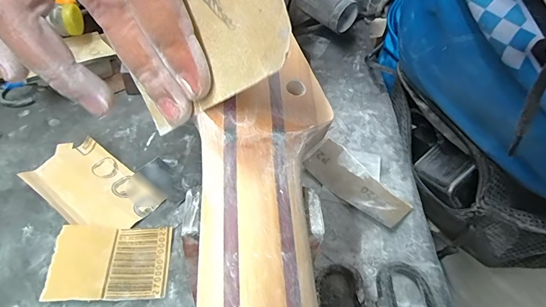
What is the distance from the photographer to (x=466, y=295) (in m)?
0.387

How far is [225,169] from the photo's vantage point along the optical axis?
0.144 m

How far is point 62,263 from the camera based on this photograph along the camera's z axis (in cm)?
21.7

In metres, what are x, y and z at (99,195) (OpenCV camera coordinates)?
(-0.128, 0.031, 0.258)

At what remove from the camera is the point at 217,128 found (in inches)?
5.85

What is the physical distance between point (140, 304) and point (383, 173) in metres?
0.211

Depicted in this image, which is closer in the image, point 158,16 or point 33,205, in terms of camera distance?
point 158,16

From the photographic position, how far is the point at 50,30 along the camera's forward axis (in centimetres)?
13.5

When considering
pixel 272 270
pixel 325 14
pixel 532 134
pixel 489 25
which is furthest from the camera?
pixel 325 14

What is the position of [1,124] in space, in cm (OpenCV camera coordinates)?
(-22.9, -2.5, 29.5)

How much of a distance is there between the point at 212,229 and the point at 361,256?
151mm

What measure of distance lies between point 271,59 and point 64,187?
20.7cm

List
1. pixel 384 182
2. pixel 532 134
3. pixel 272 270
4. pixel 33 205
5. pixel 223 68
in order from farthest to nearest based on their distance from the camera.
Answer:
1. pixel 384 182
2. pixel 33 205
3. pixel 532 134
4. pixel 223 68
5. pixel 272 270

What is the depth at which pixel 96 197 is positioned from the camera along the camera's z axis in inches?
10.07

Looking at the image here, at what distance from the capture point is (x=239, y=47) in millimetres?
139

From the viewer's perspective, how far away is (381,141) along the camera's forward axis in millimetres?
328

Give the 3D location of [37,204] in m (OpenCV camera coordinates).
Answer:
(-0.169, 0.037, 0.251)

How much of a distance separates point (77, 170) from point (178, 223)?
3.69 inches

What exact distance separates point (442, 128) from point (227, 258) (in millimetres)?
235

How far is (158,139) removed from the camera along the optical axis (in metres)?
0.301

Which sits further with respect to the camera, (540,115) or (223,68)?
(540,115)

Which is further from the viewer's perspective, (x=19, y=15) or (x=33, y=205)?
(x=33, y=205)

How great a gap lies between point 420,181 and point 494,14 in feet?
0.517
